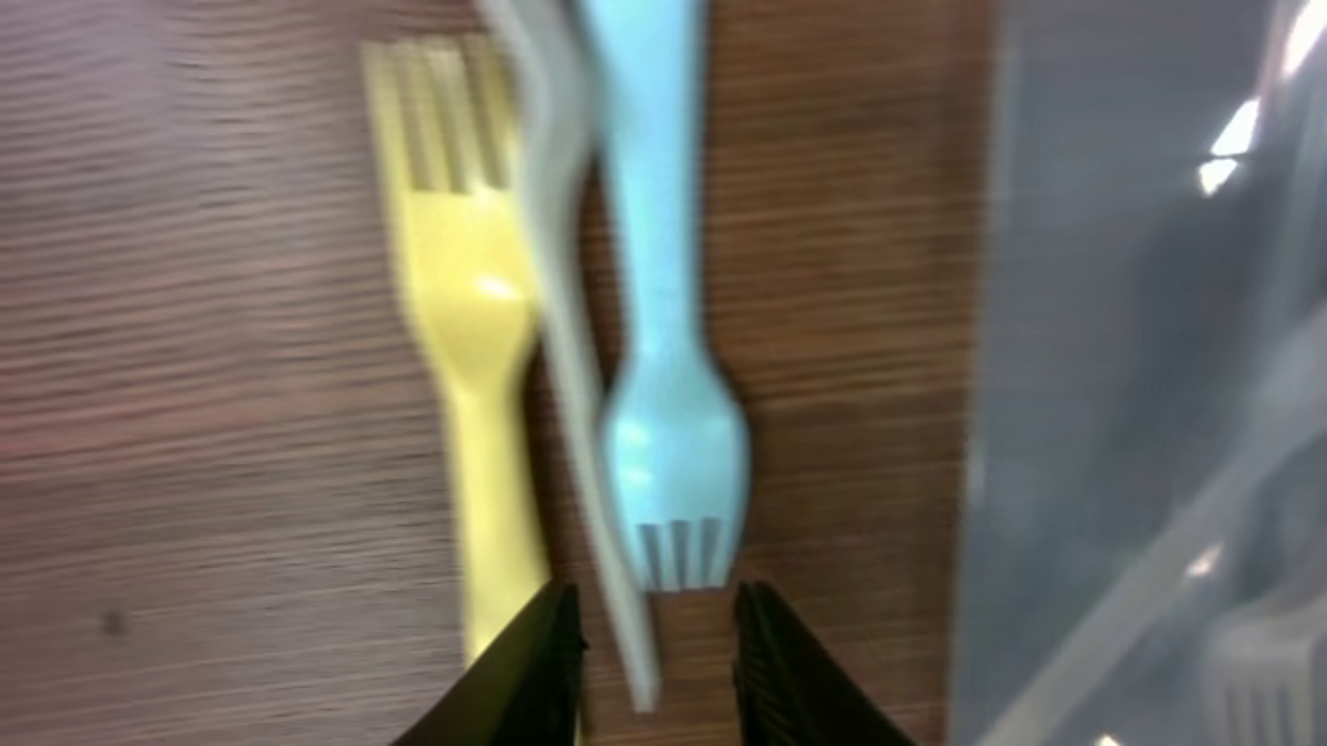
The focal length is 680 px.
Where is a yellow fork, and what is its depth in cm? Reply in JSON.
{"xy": [440, 92], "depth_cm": 11.5}
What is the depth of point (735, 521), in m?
0.139
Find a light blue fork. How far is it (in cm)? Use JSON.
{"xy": [674, 425], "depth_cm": 12.7}
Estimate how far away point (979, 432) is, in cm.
13.8
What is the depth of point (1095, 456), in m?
0.140
